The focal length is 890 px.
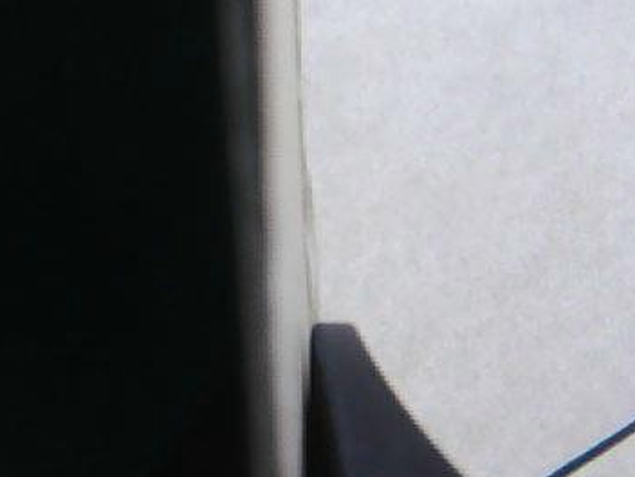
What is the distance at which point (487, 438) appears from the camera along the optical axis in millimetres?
199

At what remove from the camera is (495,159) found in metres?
0.173

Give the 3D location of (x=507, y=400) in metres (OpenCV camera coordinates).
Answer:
(0.041, 0.035, 0.199)

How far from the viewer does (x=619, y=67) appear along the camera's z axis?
188 millimetres

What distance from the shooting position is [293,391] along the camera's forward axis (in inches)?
4.08

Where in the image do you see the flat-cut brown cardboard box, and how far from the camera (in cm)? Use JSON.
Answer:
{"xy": [569, 94], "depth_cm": 18.0}

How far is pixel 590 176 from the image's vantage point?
0.634ft

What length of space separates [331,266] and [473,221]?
1.36 inches

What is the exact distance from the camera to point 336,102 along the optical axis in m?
0.146

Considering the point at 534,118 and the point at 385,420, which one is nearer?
the point at 385,420

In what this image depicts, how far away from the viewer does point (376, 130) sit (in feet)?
0.501

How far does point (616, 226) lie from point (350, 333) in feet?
0.365

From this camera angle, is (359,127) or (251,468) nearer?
(251,468)

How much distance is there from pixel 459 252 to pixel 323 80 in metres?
0.050

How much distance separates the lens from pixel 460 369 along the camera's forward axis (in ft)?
0.611

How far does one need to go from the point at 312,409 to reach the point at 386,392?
0.40 inches

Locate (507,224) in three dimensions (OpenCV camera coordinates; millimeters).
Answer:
(38, -3, 182)
